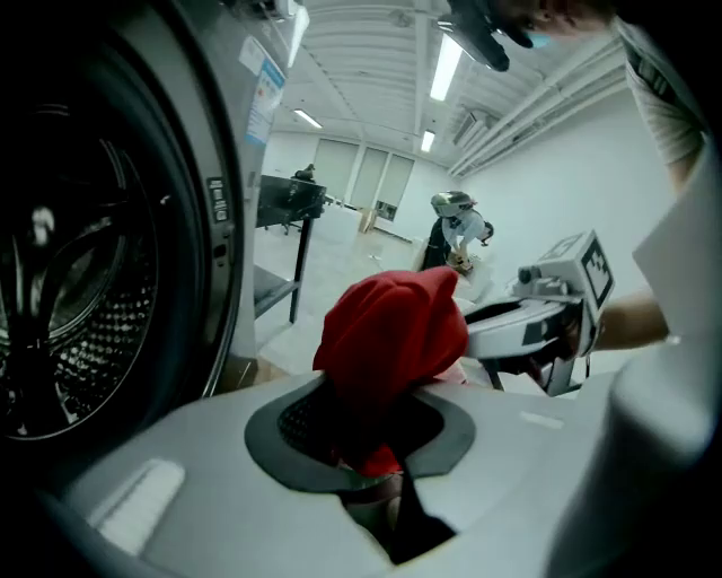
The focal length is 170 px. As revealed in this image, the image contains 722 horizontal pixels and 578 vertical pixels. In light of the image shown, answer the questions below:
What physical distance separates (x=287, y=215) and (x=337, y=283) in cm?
123.3

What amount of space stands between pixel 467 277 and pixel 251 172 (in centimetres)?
229.5

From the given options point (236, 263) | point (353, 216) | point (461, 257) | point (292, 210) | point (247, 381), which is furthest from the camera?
point (353, 216)

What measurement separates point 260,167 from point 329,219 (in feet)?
9.311

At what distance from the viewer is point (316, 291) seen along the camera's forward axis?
1.511 m

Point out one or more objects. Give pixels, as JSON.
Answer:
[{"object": "red garment", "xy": [388, 329]}]

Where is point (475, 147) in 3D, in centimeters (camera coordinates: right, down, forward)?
(211.5, -251.4, 214.9)

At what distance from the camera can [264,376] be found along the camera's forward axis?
0.482m

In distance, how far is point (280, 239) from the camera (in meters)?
2.287

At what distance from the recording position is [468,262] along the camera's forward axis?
195.2cm

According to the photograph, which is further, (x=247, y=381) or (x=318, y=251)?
(x=318, y=251)

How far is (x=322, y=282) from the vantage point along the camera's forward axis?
1.674 m

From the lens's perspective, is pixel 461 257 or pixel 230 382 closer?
pixel 230 382

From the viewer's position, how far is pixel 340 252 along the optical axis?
256.1cm

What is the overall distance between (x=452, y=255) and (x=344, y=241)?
180.5 cm

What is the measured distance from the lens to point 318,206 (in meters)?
0.700

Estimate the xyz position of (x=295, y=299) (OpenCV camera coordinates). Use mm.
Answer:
(-377, 75, 990)

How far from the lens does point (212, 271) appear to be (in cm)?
18.4
